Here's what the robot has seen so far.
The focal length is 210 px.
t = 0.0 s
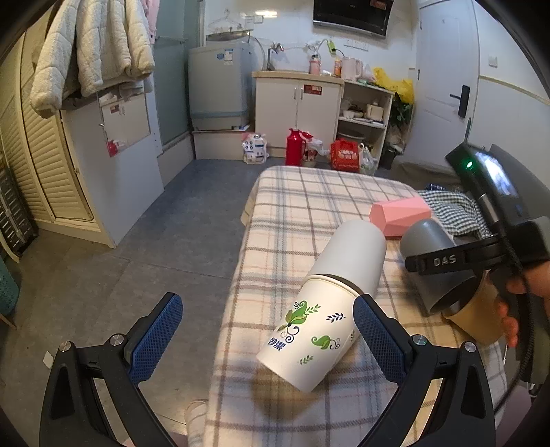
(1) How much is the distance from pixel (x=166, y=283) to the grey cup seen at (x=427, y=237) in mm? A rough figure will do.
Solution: 910
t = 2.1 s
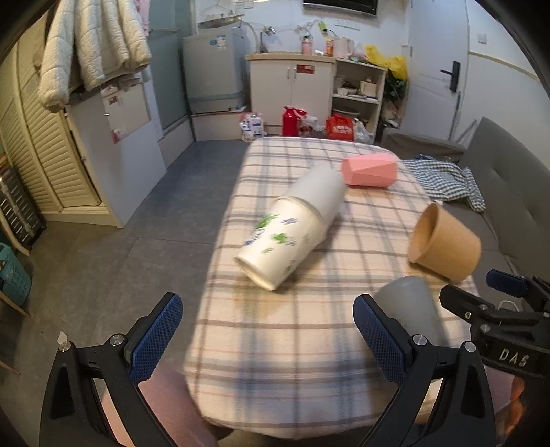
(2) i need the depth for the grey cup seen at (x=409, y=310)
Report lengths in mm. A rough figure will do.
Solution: 140
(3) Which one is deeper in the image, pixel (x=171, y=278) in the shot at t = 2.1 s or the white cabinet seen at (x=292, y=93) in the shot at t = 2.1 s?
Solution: white cabinet seen at (x=292, y=93) in the shot at t = 2.1 s
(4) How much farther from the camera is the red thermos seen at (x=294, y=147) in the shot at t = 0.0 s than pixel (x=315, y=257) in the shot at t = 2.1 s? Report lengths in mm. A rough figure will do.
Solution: 1201
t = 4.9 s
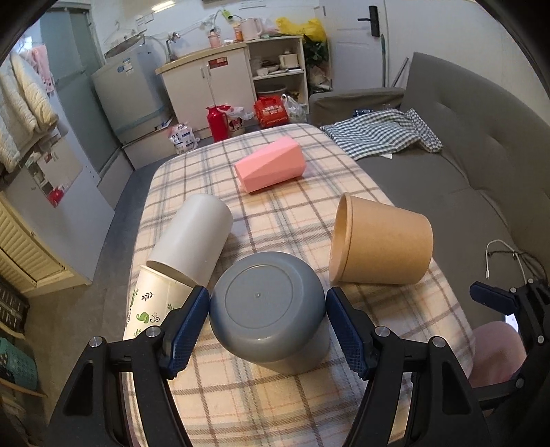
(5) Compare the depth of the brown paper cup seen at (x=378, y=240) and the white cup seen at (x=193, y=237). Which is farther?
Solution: white cup
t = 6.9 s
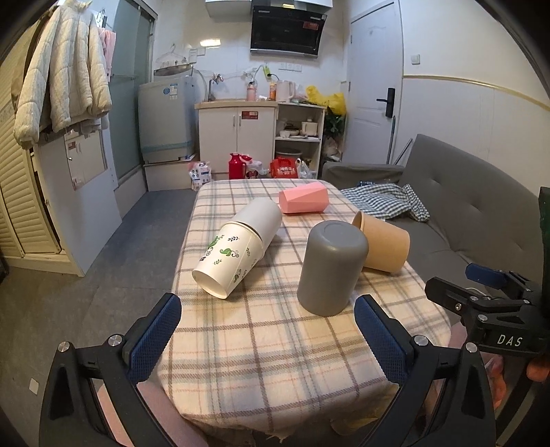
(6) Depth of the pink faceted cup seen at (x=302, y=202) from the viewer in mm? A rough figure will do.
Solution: 433
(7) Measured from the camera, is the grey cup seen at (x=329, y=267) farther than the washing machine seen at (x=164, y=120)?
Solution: No
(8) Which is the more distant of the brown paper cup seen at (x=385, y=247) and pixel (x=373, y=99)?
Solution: pixel (x=373, y=99)
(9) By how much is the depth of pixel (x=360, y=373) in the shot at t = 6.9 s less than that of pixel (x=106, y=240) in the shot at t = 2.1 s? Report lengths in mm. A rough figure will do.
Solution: 802
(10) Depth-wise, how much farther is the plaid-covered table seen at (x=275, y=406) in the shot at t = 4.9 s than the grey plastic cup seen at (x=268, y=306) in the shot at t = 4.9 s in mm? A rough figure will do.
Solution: 49
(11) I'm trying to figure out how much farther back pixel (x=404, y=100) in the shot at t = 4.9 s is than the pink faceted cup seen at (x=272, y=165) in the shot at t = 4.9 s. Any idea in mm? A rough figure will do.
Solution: 475
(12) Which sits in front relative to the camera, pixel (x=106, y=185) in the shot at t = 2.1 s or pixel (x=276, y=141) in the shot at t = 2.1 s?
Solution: pixel (x=276, y=141) in the shot at t = 2.1 s
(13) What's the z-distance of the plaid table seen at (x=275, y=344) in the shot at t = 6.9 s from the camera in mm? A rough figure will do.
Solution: 212
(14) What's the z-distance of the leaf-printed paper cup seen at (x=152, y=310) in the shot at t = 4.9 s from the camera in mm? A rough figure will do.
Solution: 158
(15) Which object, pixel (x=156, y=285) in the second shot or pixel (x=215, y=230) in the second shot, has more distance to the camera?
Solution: pixel (x=215, y=230) in the second shot
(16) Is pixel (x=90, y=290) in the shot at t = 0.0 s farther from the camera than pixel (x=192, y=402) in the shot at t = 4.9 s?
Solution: Yes
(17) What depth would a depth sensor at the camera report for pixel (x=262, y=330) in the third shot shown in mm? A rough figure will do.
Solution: 89
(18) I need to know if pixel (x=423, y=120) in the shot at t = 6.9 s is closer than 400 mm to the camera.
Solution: No
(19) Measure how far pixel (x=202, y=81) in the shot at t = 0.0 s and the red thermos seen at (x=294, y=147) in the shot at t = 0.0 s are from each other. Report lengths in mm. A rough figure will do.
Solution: 975
